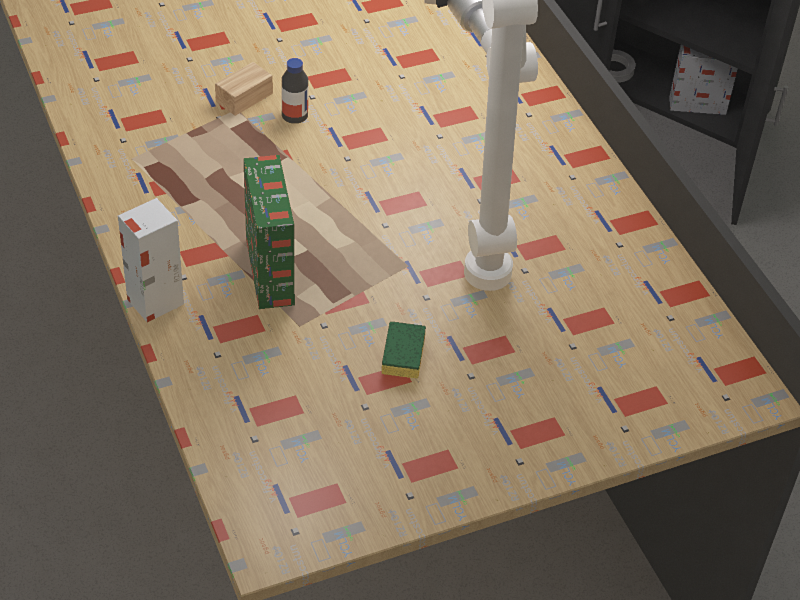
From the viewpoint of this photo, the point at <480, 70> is 3.21 m away.
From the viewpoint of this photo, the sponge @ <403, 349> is 2.66 m away.
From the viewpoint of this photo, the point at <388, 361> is 2.65 m away.
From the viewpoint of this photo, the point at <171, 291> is 2.71 m away.
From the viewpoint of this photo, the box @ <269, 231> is 2.62 m away.
